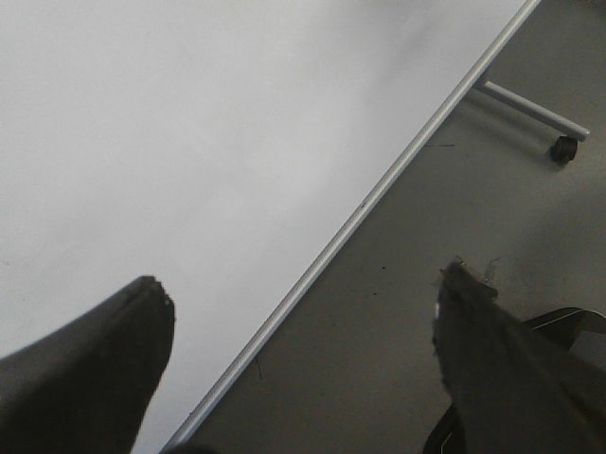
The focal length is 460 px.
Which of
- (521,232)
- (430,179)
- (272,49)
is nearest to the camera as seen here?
(272,49)

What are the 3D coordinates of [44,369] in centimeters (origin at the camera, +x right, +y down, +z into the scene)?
(-3.9, 2.5, 7.1)

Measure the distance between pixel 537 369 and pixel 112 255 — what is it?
1.088 ft

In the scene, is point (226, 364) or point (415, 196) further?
point (415, 196)

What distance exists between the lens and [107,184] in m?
0.34

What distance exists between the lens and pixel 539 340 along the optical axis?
83 mm

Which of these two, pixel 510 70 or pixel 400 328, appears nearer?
pixel 400 328

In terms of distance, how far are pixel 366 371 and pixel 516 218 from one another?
51.5 centimetres

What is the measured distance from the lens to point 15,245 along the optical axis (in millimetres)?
311

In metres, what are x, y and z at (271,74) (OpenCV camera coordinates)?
(-0.027, -0.110, 0.389)

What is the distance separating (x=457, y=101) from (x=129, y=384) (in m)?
0.51

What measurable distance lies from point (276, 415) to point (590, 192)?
912 mm

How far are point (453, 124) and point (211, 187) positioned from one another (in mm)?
1016

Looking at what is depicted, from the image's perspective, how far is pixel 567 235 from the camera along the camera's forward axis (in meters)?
1.10

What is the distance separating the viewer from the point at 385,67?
1.506 ft

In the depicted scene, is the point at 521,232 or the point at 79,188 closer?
the point at 79,188

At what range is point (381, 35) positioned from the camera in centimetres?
44.3

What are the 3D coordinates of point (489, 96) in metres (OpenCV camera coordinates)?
(0.501, -0.295, 1.265)

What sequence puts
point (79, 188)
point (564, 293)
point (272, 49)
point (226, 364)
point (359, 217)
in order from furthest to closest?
1. point (564, 293)
2. point (359, 217)
3. point (226, 364)
4. point (272, 49)
5. point (79, 188)

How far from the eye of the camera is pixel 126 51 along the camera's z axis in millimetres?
320

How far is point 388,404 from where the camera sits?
3.355ft

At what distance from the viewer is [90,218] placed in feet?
1.10
